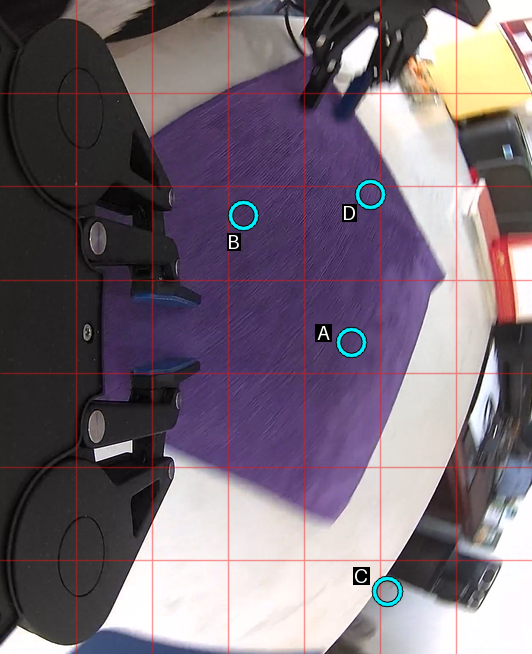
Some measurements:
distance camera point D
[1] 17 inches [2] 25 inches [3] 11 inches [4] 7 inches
[3]
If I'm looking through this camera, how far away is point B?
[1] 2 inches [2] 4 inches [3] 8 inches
[3]
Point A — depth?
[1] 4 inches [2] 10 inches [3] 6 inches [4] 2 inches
[2]
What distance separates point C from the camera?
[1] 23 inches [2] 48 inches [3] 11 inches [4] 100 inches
[2]
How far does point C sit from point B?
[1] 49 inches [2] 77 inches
[2]
